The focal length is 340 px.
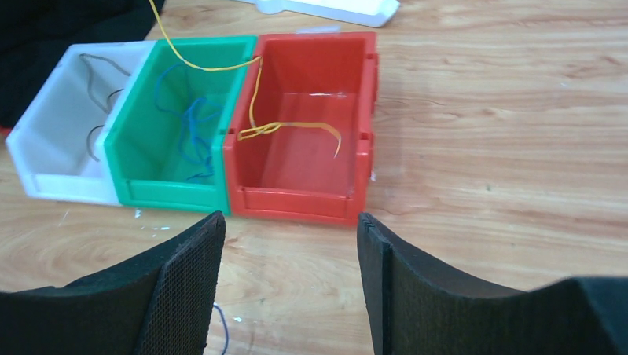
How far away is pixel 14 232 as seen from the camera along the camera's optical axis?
0.374 m

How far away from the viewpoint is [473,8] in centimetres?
42.8

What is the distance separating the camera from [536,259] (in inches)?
10.90

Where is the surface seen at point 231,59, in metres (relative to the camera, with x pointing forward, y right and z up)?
(0.366, -0.091, 0.129)

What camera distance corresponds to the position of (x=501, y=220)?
0.297m

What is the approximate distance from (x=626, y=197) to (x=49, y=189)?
0.549m

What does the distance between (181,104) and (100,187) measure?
0.437 ft

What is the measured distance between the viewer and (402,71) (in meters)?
0.397

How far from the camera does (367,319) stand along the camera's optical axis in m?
0.275

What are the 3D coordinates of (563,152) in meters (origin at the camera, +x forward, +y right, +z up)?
(0.318, 0.232, 0.023)

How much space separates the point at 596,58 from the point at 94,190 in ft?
1.774

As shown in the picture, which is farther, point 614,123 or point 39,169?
point 39,169

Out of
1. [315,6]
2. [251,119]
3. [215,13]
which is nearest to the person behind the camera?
[251,119]

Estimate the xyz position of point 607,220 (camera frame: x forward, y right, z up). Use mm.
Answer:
(283, 243, -35)

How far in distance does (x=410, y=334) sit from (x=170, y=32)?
55.9cm

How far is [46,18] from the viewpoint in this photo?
514 millimetres

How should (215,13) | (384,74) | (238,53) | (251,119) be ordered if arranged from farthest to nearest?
(215,13) > (384,74) > (238,53) > (251,119)

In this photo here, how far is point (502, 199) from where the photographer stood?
30.5 centimetres

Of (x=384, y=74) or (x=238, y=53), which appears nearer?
(x=238, y=53)

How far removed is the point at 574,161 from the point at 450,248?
5.67 inches

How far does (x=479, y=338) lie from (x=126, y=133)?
34.6 centimetres

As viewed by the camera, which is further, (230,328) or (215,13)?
(215,13)

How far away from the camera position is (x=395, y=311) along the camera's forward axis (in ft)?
0.293
